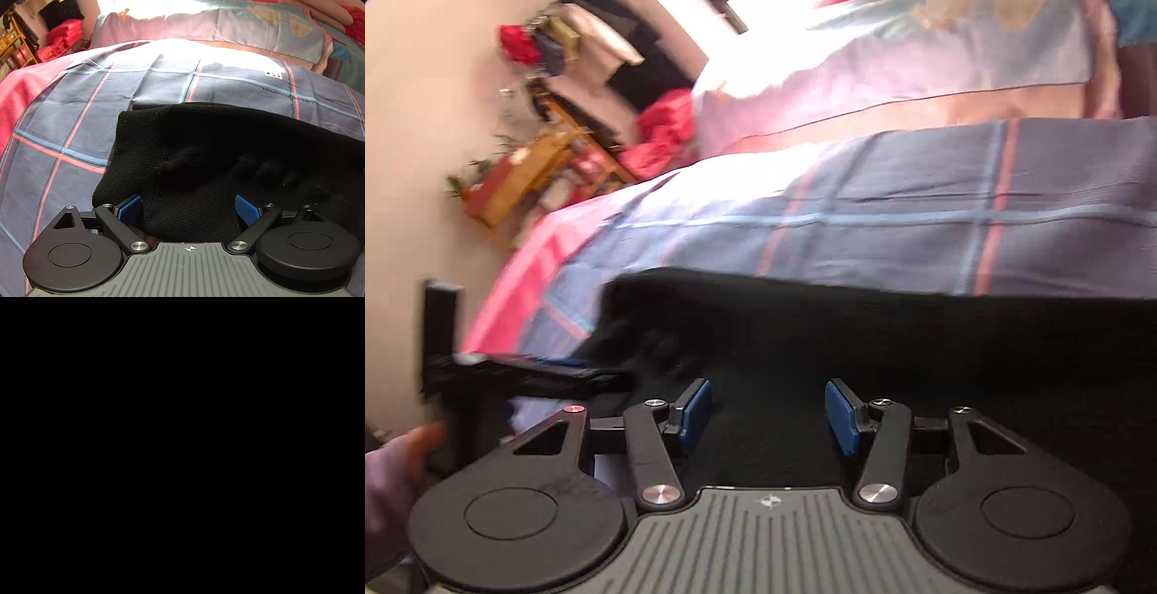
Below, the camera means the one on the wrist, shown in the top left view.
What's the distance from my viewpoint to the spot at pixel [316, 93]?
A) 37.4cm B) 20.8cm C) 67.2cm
B)
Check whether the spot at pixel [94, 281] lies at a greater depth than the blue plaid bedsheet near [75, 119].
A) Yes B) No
B)
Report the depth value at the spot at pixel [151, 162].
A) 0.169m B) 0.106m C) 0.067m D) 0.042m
A)
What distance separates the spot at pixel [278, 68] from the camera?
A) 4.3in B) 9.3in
B)
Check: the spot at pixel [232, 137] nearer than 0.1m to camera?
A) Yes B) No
B)
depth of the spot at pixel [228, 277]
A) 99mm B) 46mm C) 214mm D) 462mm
B)
